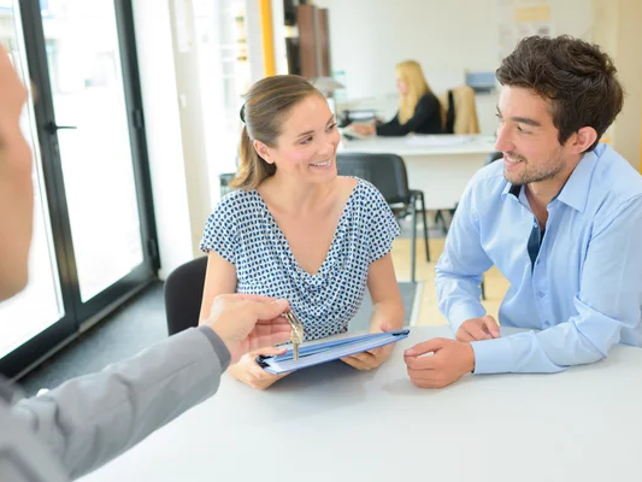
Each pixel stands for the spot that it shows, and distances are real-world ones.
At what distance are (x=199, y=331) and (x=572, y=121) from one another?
1.08 metres

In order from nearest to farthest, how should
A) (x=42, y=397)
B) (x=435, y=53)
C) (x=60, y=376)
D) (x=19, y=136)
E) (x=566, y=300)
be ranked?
1. (x=19, y=136)
2. (x=42, y=397)
3. (x=566, y=300)
4. (x=60, y=376)
5. (x=435, y=53)

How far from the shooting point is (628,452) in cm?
110

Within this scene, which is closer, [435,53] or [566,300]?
[566,300]

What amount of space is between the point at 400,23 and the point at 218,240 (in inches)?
218

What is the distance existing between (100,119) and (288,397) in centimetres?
326

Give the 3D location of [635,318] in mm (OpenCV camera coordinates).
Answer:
(681, 168, 1484)

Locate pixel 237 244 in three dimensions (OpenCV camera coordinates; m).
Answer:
(-0.22, 0.01, 1.78)

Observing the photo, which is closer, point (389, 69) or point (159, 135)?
point (159, 135)

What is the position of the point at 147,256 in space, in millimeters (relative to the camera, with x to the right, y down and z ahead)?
(-1152, 100, 4582)

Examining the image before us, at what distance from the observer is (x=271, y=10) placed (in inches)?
254

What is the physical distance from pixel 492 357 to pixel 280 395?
0.43 m

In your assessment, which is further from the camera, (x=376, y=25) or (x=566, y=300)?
(x=376, y=25)

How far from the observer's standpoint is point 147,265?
15.0ft

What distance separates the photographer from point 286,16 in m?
6.67

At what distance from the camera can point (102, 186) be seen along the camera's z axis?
13.8 ft

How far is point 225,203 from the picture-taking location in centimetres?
180

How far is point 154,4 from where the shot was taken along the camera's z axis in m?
4.26

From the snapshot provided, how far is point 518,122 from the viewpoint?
1.68 metres

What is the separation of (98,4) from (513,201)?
323 cm

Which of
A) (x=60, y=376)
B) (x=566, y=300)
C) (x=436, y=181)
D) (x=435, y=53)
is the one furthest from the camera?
(x=435, y=53)

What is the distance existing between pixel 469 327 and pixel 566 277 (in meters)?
0.28

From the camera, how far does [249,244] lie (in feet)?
5.87
